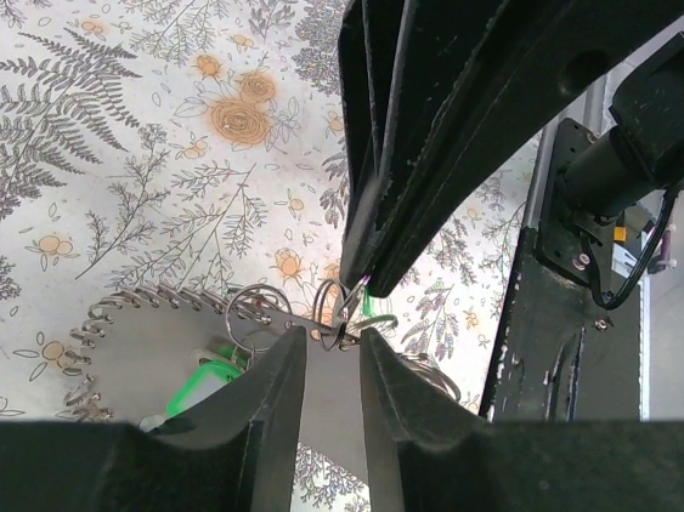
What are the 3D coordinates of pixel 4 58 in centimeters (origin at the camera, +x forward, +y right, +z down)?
(30.1, -21.4, -12.5)

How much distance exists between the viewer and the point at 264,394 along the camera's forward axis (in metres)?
0.090

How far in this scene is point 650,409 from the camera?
1.145 feet

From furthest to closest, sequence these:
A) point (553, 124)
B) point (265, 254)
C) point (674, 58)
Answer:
point (553, 124)
point (674, 58)
point (265, 254)

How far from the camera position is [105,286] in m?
0.254

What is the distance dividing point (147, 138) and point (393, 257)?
243mm

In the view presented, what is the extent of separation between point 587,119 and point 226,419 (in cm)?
56.2

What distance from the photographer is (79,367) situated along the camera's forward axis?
0.230 metres

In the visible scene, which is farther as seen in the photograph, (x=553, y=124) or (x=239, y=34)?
(x=553, y=124)

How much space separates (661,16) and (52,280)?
0.270m

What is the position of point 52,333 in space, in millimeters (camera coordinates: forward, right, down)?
(235, -146, 39)

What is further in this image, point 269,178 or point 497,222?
point 497,222

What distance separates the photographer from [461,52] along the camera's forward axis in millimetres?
92

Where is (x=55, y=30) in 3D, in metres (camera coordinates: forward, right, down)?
(0.327, -0.196, -0.154)

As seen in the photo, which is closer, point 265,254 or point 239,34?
point 265,254

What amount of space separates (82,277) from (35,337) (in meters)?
0.039

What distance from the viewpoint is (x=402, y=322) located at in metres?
0.312

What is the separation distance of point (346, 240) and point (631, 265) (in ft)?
1.284

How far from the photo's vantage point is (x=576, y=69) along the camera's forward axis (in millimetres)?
92

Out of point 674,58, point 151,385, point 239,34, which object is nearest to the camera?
point 151,385

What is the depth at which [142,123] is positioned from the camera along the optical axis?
31.5 centimetres

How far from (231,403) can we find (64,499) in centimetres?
5.6

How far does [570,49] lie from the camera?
0.088m
